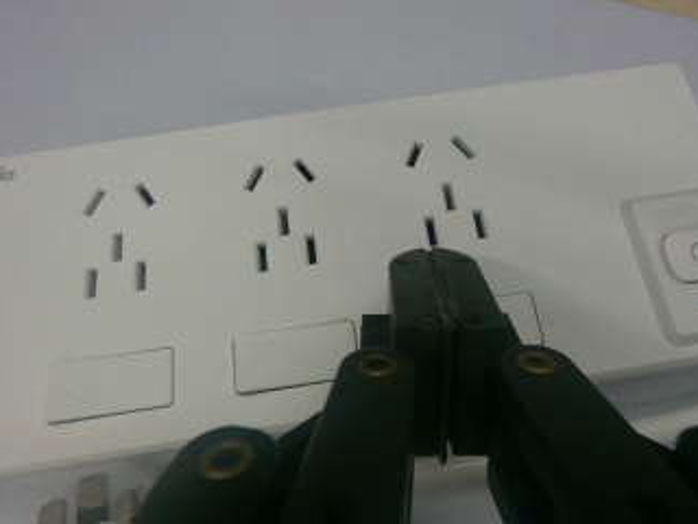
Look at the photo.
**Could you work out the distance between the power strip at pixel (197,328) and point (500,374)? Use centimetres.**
Estimated: 8 centimeters.

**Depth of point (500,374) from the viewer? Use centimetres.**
The depth is 7 centimeters.

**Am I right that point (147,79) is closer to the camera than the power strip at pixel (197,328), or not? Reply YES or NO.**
NO.

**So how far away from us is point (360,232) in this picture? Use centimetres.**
12 centimeters, roughly.

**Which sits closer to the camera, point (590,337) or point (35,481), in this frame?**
Point (590,337), by the look of it.

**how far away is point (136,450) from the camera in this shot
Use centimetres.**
Point (136,450) sits about 11 centimeters away.

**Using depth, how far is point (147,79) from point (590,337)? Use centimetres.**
About 17 centimeters, straight-line.

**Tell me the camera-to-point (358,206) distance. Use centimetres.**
Maybe 13 centimeters.

